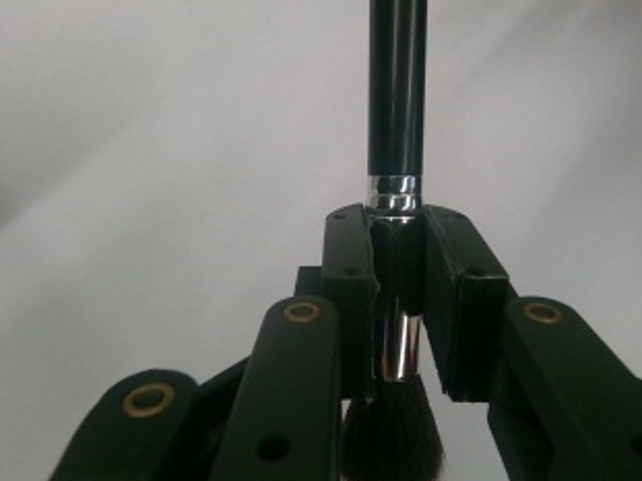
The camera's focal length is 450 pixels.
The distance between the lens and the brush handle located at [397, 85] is 78 mm.
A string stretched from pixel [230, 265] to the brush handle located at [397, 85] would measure 124 mm.
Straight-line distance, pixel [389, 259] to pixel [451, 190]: 137 mm.
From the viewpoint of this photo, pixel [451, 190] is 211 mm away.
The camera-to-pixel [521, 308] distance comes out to 71 mm.
